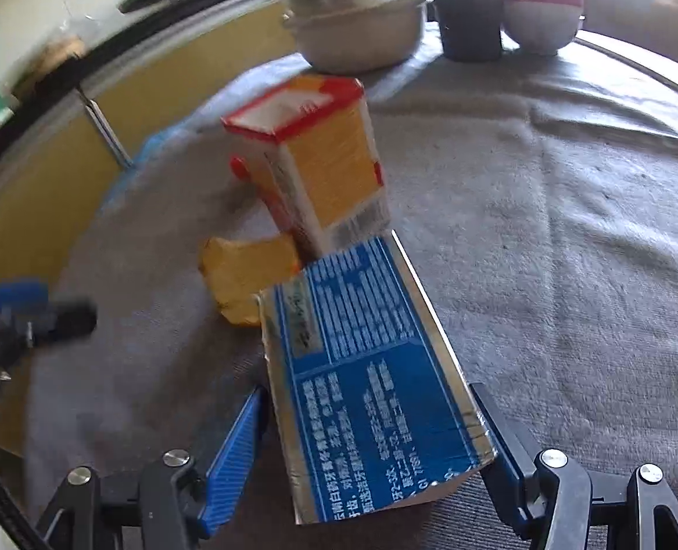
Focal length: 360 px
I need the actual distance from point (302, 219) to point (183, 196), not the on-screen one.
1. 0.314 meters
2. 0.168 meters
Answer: 2.
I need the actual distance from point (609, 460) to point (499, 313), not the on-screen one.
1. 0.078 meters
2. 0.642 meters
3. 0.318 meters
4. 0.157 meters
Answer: 1.
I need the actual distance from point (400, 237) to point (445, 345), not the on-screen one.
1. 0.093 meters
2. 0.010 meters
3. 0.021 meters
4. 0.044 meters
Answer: 1.
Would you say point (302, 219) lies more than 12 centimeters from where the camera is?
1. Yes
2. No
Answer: 1.
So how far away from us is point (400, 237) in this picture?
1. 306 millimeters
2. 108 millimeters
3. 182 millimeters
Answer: 3.
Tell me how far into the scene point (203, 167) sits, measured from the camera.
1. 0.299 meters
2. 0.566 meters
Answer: 1.
